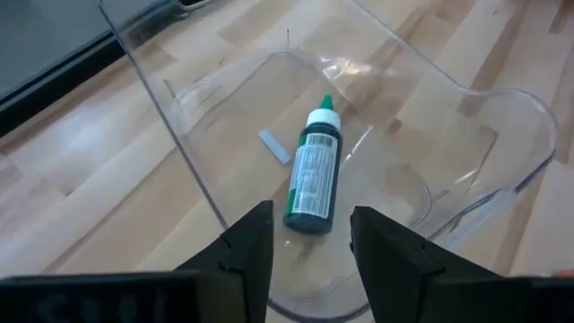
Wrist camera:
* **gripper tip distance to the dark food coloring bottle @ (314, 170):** 10 centimeters
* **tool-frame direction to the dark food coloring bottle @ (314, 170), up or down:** down
